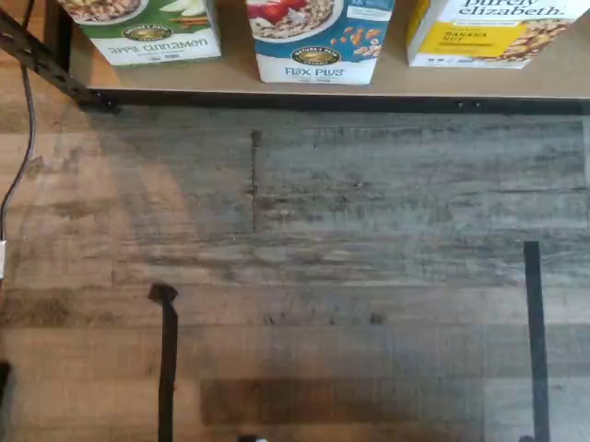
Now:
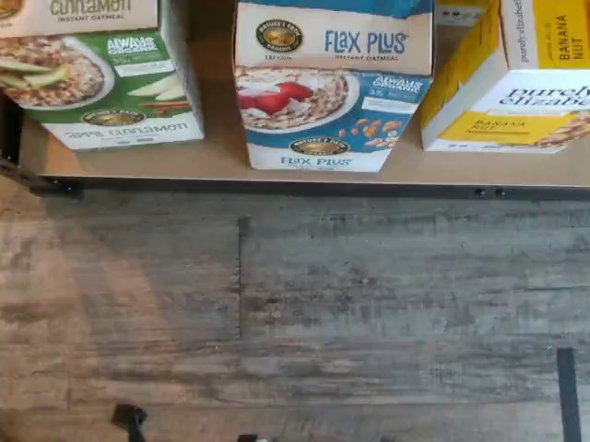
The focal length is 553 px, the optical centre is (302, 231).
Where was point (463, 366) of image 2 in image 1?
[442, 255]
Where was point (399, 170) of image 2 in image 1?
[387, 84]
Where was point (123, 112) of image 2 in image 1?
[156, 28]
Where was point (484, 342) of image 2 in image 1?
[461, 236]
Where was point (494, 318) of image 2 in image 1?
[470, 216]
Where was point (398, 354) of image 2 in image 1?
[387, 245]
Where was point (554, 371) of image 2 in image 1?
[521, 261]
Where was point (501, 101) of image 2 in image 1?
[460, 11]
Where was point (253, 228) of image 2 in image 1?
[264, 140]
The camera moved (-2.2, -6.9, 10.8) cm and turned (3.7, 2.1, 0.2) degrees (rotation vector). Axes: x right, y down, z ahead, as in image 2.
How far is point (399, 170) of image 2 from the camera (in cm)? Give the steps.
Same point in image 1: (387, 84)
Lens distortion: small
Corrected for the turn = (387, 84) rotated by (-3.7, -2.1, -0.2) degrees = (365, 122)
Disparity in y = 122 - 170 = -48 px
Pixels from centre = 122 - 231 = -109 px
Depth = (focal length × move down - pixels from centre × move ahead) / disparity = (553 × (-6.9) - (-109) × 10.8) / (-48) = (-3815.7 - (-1177.2)) / (-48) = -2638.5 / (-48) = 55.0 cm
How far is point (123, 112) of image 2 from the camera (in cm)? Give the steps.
Same point in image 1: (156, 28)
Lens distortion: small
Corrected for the turn = (156, 28) rotated by (-3.7, -2.1, -0.2) degrees = (137, 66)
Disparity in y = 66 - 112 = -46 px
Pixels from centre = 66 - 231 = -165 px
Depth = (focal length × move down - pixels from centre × move ahead) / disparity = (553 × (-6.9) - (-165) × 10.8) / (-46) = (-3815.7 - (-1782)) / (-46) = -2033.7 / (-46) = 44.2 cm
